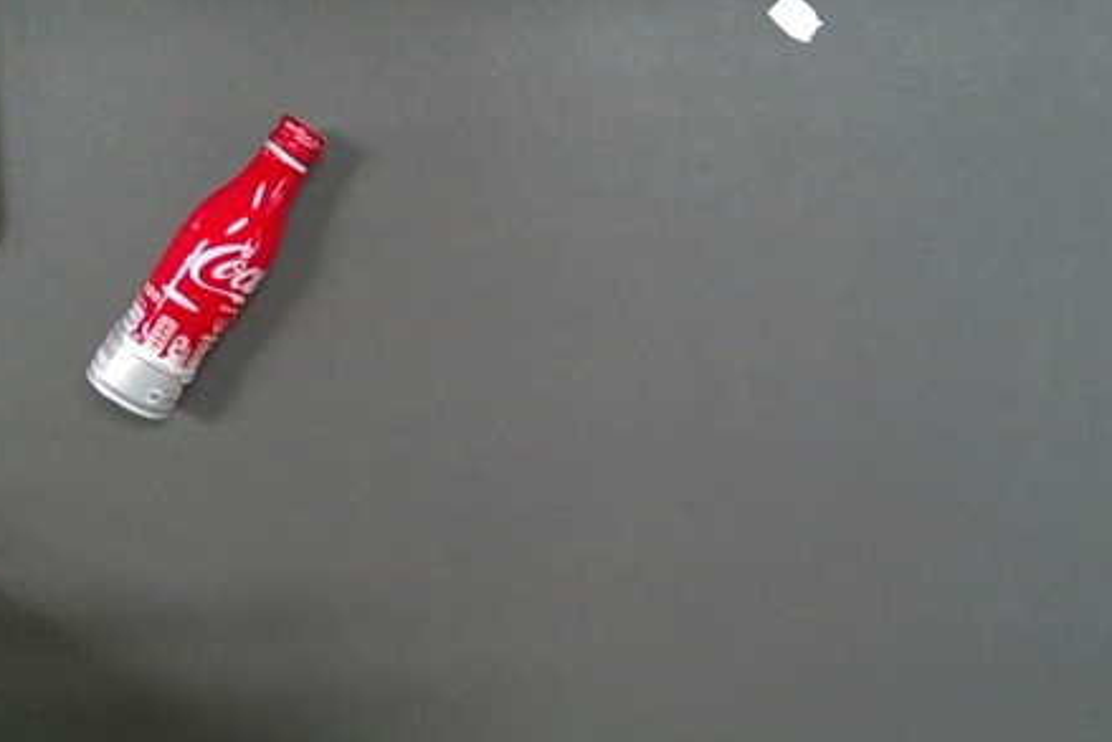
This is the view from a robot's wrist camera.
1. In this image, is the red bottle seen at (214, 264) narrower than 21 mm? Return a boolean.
False
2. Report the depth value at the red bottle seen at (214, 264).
About 53.3 cm.
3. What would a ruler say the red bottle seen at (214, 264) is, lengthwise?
About 18.9 cm.
